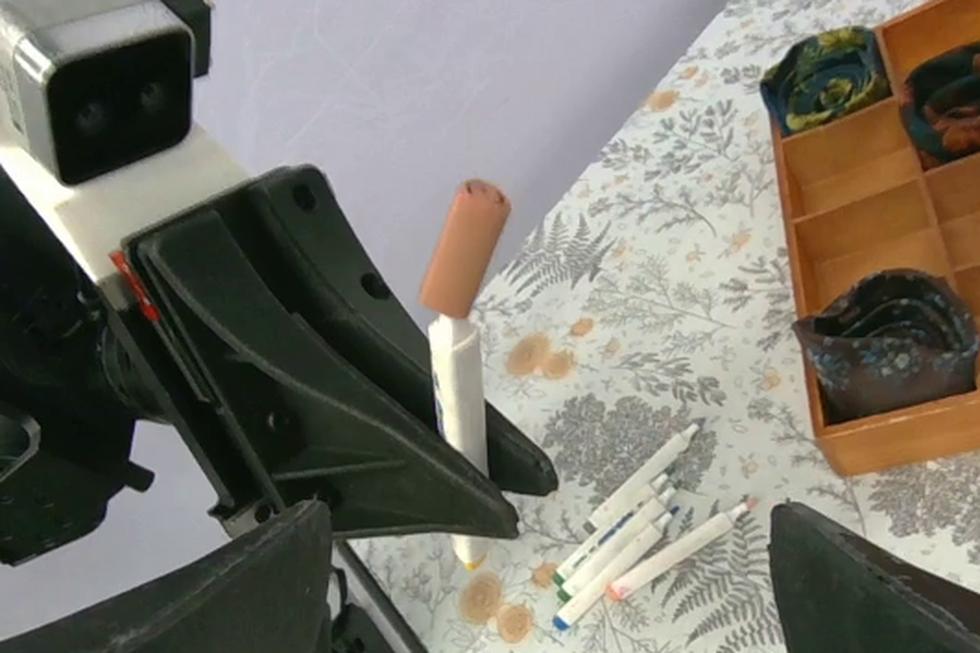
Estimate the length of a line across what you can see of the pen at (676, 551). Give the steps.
Physical size: about 10.9 cm
Endpoints: (610, 595), (754, 502)
Size in the image = sqrt((754 - 610)^2 + (595 - 502)^2) = 171 px
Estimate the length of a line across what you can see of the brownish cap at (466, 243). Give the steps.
Physical size: about 3.2 cm
Endpoints: (440, 313), (489, 186)
Size in the image = sqrt((489 - 440)^2 + (313 - 186)^2) = 136 px
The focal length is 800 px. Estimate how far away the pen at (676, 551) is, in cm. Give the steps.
Distance from the camera = focal length * physical size / size in the image = 800 * 10.9 / 171 = 51.0 cm
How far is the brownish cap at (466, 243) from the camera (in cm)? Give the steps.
Distance from the camera = focal length * physical size / size in the image = 800 * 3.2 / 136 = 18.8 cm
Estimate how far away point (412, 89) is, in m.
0.717
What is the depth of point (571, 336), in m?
0.676
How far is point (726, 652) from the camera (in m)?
0.461
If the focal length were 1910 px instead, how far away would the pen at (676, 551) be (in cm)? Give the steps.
Distance from the camera = focal length * physical size / size in the image = 1910 * 10.9 / 171 = 121.7 cm
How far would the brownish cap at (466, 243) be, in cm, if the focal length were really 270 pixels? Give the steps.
Distance from the camera = focal length * physical size / size in the image = 270 * 3.2 / 136 = 6.4 cm
